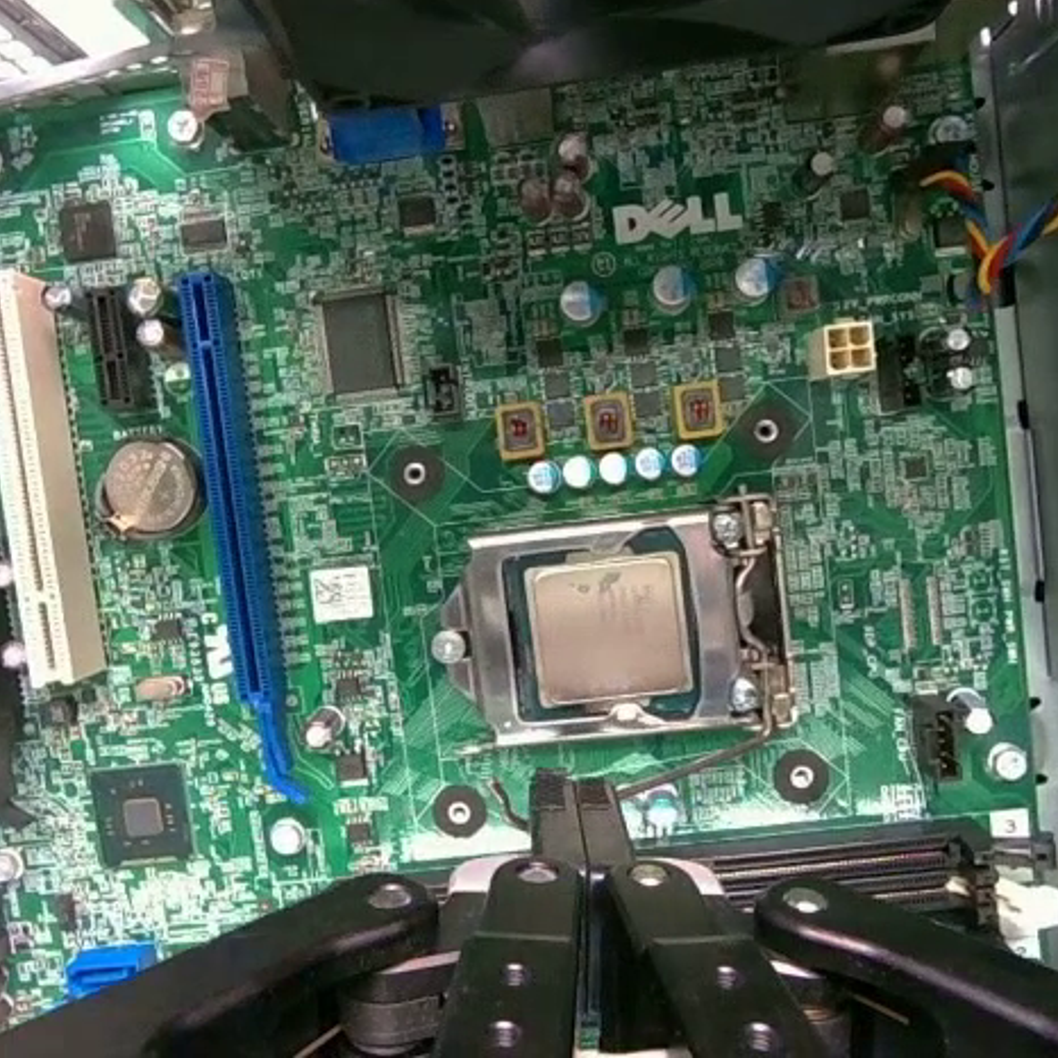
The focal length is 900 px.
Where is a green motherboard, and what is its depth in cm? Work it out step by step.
Position in the image: (502, 341)
Edge pixels: (89, 552), (999, 406)
Apparent size = √((999 - 89)² + (552 - 406)²) = 922 px
Real size ≈ 20.0 cm
Depth = focal length × real size / apparent size = 900 × 20.0 / 922 = 19.5 cm
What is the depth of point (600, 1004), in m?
0.112
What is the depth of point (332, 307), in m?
0.192
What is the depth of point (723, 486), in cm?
19.2
